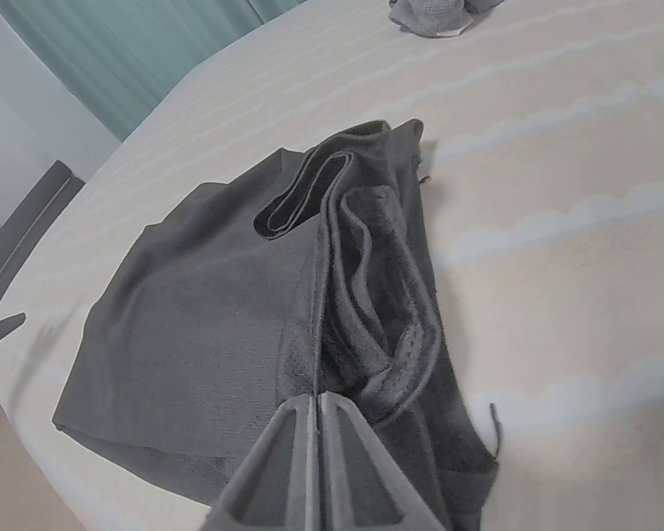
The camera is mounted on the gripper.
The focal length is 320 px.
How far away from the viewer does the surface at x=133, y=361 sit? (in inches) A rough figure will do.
about 7 in
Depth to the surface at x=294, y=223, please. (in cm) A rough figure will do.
about 17 cm
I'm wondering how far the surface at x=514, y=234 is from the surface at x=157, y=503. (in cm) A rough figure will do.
about 22 cm
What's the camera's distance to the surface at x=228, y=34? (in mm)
about 1422 mm
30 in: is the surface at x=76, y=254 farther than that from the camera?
no
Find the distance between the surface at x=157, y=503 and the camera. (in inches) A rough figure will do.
about 5 in
